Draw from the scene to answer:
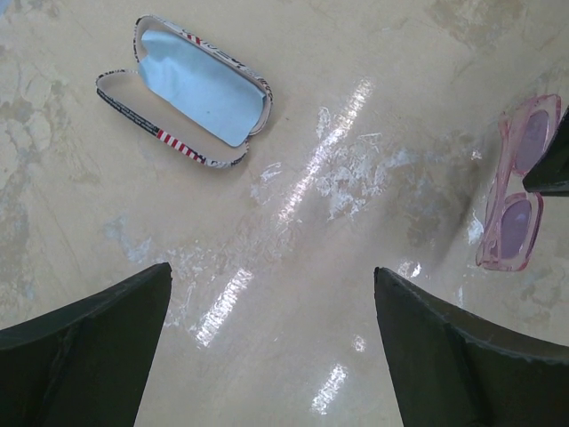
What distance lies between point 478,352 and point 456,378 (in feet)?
0.04

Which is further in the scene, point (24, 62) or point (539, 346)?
point (24, 62)

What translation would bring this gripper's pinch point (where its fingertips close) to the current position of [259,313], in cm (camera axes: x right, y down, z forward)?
(-2.3, 7.3, 19.8)

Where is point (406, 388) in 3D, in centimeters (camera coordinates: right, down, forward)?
(3.6, 5.3, 10.6)

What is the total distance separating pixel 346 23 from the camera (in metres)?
0.36

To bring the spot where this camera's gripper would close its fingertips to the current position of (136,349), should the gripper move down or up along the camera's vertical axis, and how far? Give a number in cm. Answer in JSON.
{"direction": "down", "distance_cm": 1.9}

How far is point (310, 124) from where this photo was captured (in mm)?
358

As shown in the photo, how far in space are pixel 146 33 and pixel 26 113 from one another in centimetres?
16.7

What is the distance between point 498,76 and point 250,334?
1.191 ft

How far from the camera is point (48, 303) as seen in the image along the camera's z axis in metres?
0.36

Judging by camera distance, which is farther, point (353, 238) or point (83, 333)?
point (353, 238)

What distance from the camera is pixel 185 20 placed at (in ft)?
1.23

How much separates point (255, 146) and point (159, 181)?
0.11 metres

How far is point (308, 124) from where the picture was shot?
1.174 feet

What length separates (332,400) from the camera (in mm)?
337

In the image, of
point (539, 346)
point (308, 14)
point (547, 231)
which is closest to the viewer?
point (539, 346)

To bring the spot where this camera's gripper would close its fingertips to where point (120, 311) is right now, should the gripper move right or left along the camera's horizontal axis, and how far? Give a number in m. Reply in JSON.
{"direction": "left", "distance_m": 0.042}

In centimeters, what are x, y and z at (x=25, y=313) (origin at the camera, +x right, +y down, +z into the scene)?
(-27.7, 10.2, 35.9)

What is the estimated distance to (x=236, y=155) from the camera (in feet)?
1.09

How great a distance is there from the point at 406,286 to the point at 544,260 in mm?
304

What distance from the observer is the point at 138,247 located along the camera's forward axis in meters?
0.36

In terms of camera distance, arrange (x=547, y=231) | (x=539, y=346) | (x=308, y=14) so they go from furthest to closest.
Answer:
(x=308, y=14)
(x=547, y=231)
(x=539, y=346)

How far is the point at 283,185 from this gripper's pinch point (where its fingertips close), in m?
0.21

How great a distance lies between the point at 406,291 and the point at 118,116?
36.5 cm

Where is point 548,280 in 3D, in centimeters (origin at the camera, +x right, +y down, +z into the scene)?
(25.2, 6.3, 33.4)

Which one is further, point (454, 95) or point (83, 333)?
point (454, 95)

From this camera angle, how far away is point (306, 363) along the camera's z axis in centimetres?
34.1
